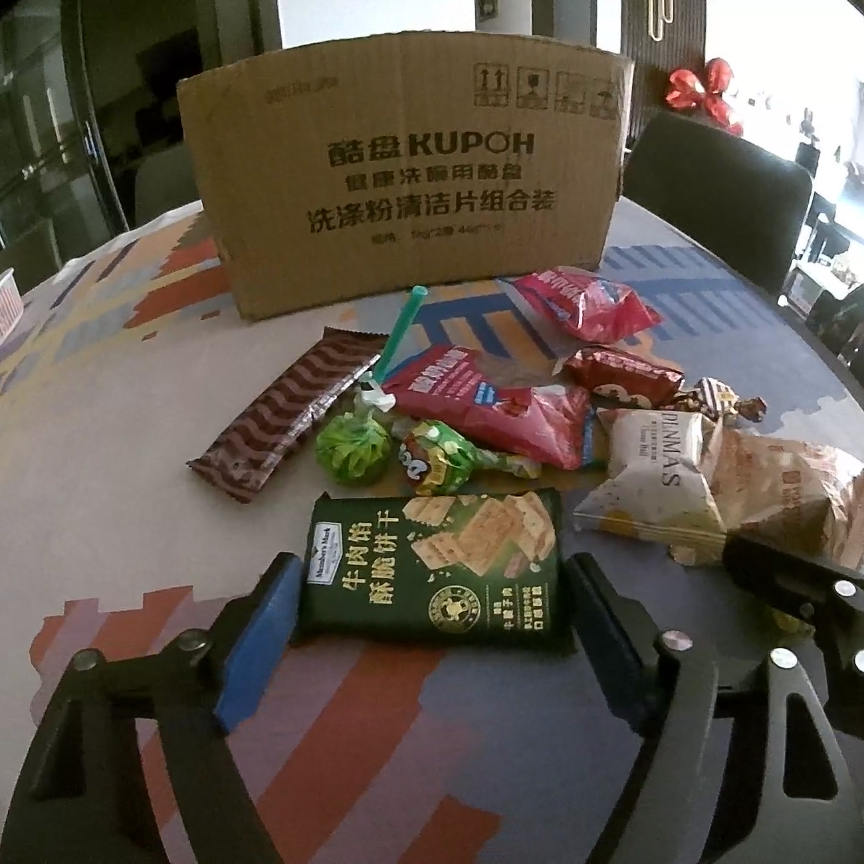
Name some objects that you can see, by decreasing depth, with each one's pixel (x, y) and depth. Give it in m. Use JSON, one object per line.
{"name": "red wrapped candy", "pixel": [587, 306], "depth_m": 0.167}
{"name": "cardboard box", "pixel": [329, 172], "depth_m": 0.157}
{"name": "brown wrapped candy", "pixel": [629, 379], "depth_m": 0.150}
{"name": "brown wrapped candy", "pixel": [711, 397], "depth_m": 0.144}
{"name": "brown striped snack bar", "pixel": [244, 456], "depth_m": 0.144}
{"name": "green lollipop", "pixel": [355, 448], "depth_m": 0.130}

